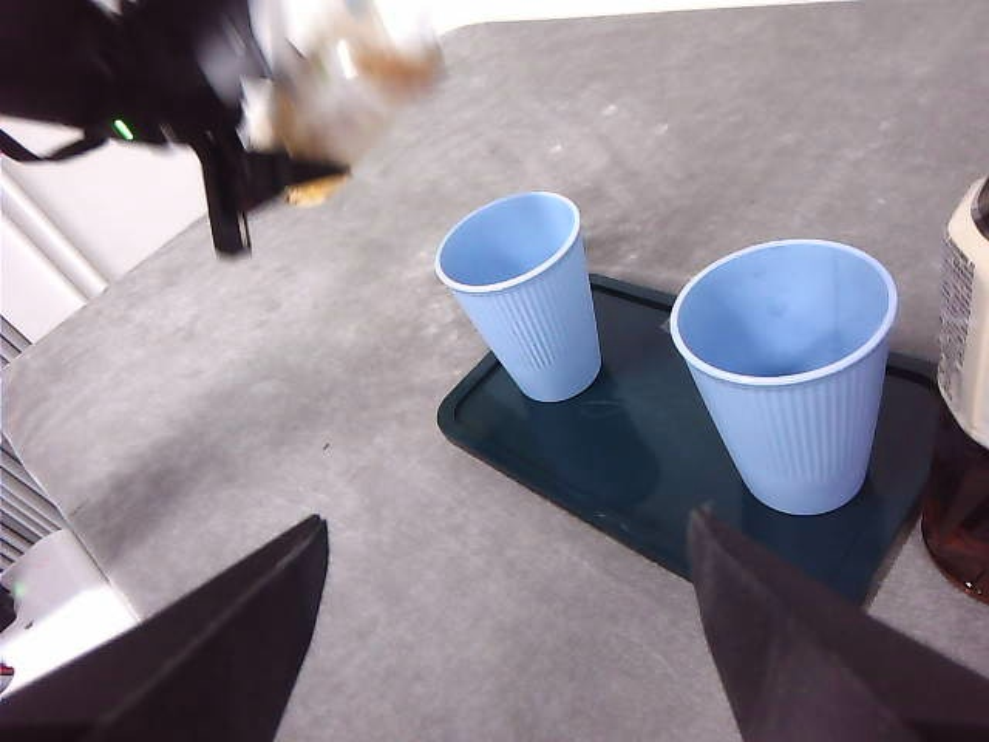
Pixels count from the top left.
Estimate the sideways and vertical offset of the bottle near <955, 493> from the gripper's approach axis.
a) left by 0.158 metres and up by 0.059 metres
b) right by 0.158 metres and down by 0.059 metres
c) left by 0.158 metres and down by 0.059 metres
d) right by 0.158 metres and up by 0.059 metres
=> b
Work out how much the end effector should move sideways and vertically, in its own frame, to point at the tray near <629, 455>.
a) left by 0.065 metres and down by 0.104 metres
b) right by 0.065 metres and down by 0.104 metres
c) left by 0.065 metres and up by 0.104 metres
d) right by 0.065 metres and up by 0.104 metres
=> b
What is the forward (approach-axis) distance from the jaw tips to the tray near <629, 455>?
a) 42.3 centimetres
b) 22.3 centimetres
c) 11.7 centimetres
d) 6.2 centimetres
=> b
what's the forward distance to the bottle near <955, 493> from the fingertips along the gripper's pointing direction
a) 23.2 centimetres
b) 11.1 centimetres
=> b
